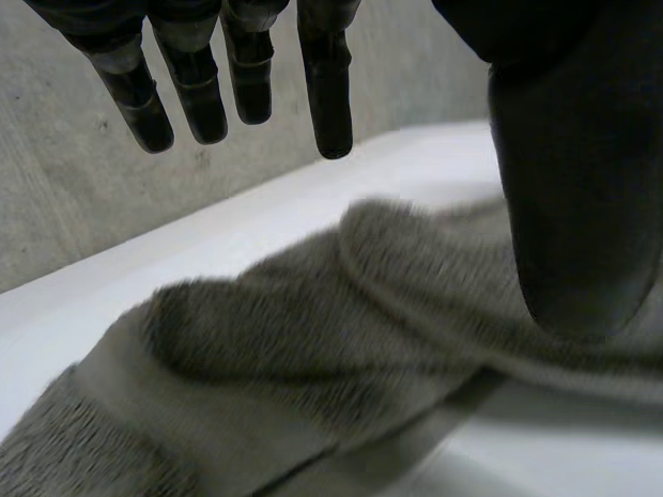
For pixel (415, 35) versus pixel (246, 260), closer to the camera is pixel (246, 260).
Looking at pixel (0, 347) and pixel (173, 247), the one further back is pixel (173, 247).
Of pixel (26, 355) and pixel (229, 101), the one nearer the lens is pixel (26, 355).
